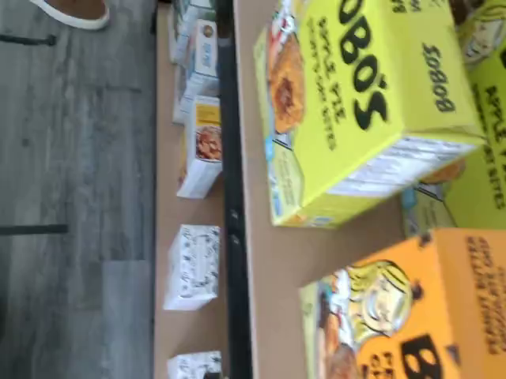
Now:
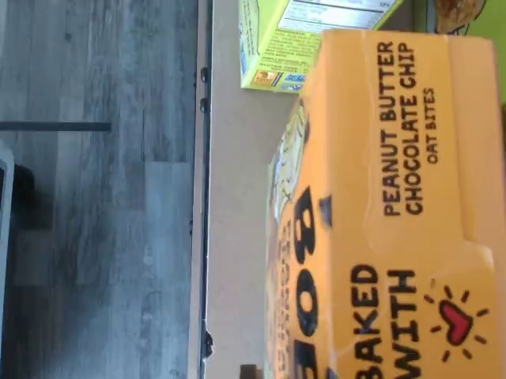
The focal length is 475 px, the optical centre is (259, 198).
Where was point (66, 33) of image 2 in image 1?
[23, 139]
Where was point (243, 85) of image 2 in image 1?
[275, 223]
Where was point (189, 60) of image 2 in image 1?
[146, 163]
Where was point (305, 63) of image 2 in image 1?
[334, 211]
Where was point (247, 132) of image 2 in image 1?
[281, 261]
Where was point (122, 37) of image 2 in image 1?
[81, 142]
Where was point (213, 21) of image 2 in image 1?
[246, 172]
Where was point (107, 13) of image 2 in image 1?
[65, 120]
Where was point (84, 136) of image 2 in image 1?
[40, 239]
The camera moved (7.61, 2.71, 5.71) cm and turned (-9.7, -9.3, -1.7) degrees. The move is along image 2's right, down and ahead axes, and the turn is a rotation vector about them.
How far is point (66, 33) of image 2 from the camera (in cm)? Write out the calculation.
Same point in image 1: (23, 139)
Lens distortion: small
Without the rotation = (23, 139) rotated by (9.7, 9.3, 1.7) degrees = (109, 55)
Shift in x = 109 - 66 = 43 px
Pixels from centre = 109 - 259 = -150 px
Depth = (focal length * move right - pixels from centre * move ahead) / shift = (475 * 7.61 - (-150) * 5.71) / 43 = (3614.75 - (-856.5)) / 43 = 4471.25 / 43 = 104.0 cm
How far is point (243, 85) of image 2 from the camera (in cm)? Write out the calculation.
Same point in image 1: (275, 223)
Lens distortion: small
Without the rotation = (275, 223) rotated by (9.7, 9.3, 1.7) degrees = (354, 143)
Shift in x = 354 - 243 = 111 px
Pixels from centre = 354 - 259 = 95 px
Depth = (focal length * move right - pixels from centre * move ahead) / shift = (475 * 7.61 - 95 * 5.71) / 111 = (3614.75 - 542.45) / 111 = 3072.3 / 111 = 27.7 cm
